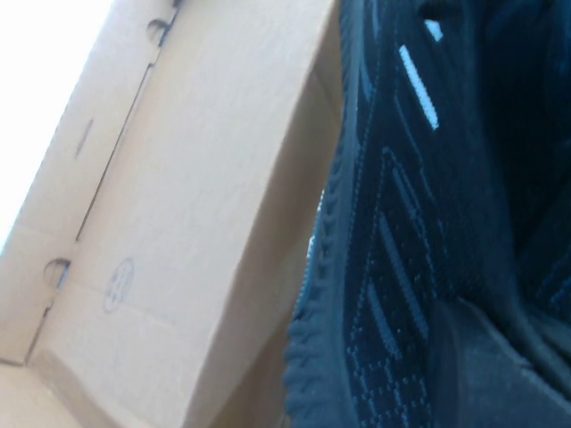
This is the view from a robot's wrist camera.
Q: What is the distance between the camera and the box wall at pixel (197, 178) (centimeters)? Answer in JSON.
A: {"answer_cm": 27}
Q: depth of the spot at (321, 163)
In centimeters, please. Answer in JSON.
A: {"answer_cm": 26}
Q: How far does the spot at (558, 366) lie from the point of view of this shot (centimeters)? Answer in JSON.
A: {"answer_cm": 8}
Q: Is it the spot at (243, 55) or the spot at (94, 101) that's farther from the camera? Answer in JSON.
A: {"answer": "spot at (94, 101)"}
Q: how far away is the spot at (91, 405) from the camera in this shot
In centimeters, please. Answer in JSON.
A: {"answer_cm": 25}
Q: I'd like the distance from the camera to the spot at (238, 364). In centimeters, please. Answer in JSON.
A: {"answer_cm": 23}
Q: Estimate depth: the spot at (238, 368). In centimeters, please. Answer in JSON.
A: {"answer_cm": 23}
